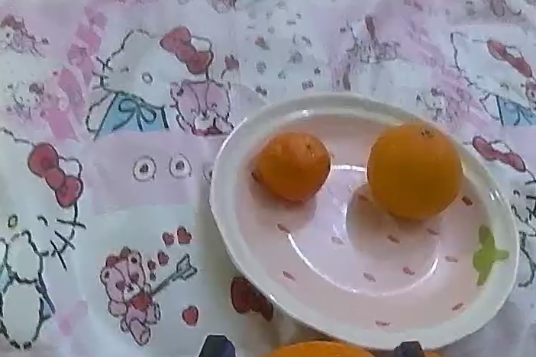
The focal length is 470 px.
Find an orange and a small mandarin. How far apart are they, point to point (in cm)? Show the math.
Orange: at (413, 174), depth ≈ 28.4 cm
Small mandarin: at (292, 165), depth ≈ 28.0 cm
Difference across the image ≈ 7.4 cm
Depth difference = 28.4 - 28.0 = 0.4 cm
Distance = √(difference across the image² + depth difference²) = √(7.4² + 0.4²) = 7.4 cm
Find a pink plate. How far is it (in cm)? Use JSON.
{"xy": [461, 316], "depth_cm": 25.3}
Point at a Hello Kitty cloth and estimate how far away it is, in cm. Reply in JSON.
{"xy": [43, 201], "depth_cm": 23.4}
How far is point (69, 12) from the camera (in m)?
0.34
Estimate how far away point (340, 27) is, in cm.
38.8
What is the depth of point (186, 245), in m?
0.25
